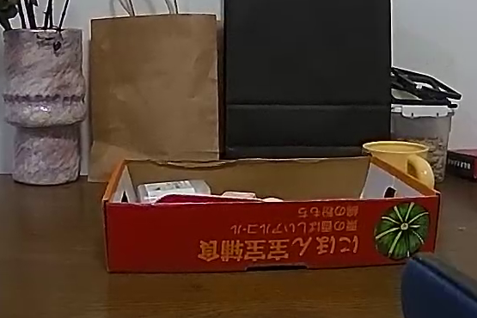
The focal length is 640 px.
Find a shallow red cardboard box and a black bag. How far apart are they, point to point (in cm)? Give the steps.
Shallow red cardboard box: pixel (272, 238), depth ≈ 59.5 cm
Black bag: pixel (306, 66), depth ≈ 95.8 cm
Offset in the image plane ≈ 20.4 cm
Depth offset = 95.8 − 59.5 = 36.3 cm
Total distance = √(offset in the image plane² + depth offset²) = √(20.4² + 36.3²) = 41.6 cm
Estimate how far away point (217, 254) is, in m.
0.595
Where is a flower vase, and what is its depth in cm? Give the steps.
Location: (44, 113)
Edges: (5, 107), (85, 107)
Size in pixels = 85 − 5 = 80 px
True size ≈ 12.5 cm
Depth = focal length × true size ÷ size in pixels = 640 × 12.5 ÷ 80 = 100.0 cm
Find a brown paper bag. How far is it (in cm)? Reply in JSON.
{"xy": [155, 92], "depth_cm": 100.6}
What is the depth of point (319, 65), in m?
0.957
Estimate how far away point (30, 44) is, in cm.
94.2
